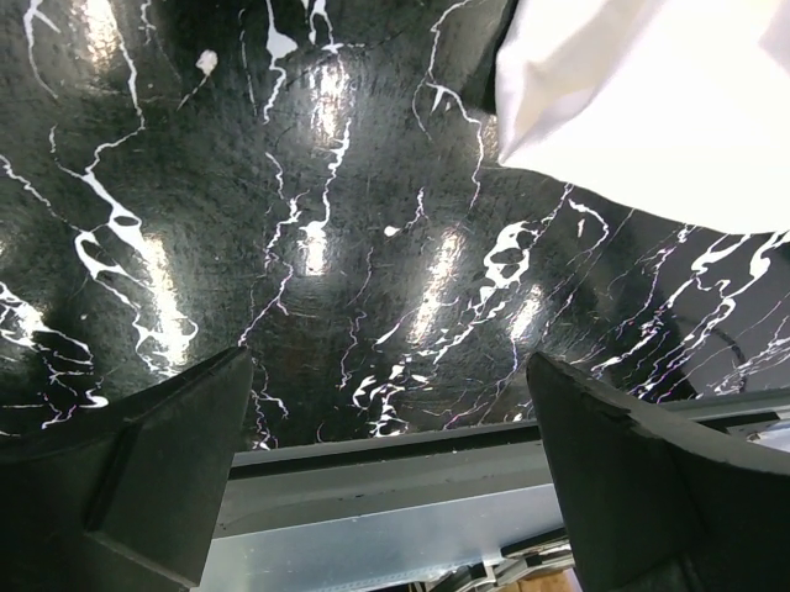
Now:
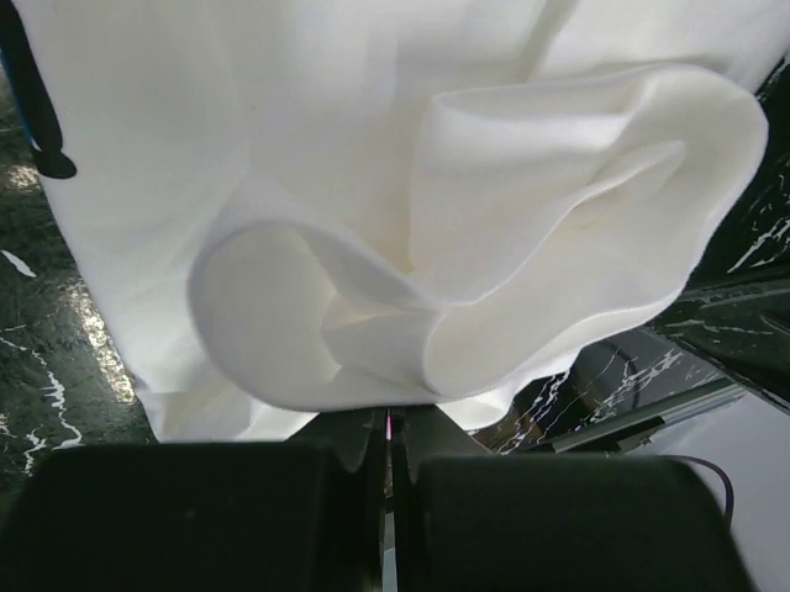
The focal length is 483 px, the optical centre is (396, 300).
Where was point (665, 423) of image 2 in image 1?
[778, 423]
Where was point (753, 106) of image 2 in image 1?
out of view
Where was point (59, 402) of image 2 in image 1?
[336, 164]
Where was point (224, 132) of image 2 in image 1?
out of view
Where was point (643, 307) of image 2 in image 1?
out of view
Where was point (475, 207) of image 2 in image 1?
out of view
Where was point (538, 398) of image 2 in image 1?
[690, 336]
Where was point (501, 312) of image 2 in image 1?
out of view
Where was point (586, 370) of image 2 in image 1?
[747, 313]
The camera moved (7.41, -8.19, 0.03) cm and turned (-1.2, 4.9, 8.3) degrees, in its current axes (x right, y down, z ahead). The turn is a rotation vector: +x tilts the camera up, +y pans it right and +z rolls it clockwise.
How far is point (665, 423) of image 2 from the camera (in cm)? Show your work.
In image 1: (778, 423)
Lens distortion: small
Corrected for the turn = (778, 423) rotated by (1.2, -4.9, -8.3) degrees = (726, 355)
Disparity in y = 355 - 423 = -68 px
Pixels from centre = 355 - 300 = 55 px
Depth = (focal length * move down - pixels from centre * move ahead) / disparity = (483 * (-8.19) - 55 * 0.03) / (-68) = (-3955.77 - 1.65) / (-68) = -3957.42 / (-68) = 58.2 cm
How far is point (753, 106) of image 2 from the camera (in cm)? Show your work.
In image 1: out of view, so can't triangulate
Estimated depth ~ 14.8 cm
